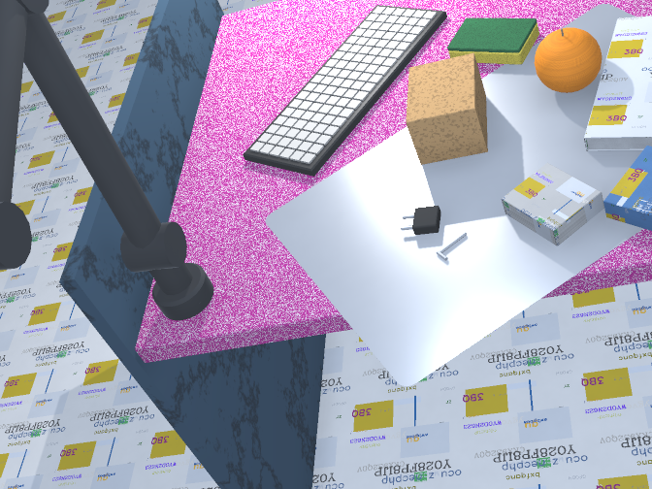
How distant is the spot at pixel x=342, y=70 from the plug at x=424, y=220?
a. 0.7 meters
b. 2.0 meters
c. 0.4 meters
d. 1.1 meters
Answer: c. 0.4 meters
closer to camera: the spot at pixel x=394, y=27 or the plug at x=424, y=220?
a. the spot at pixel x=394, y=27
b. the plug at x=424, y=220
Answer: b. the plug at x=424, y=220
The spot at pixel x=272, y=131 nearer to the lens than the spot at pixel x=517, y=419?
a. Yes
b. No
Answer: a. Yes
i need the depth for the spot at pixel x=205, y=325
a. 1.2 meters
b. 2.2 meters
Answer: a. 1.2 meters
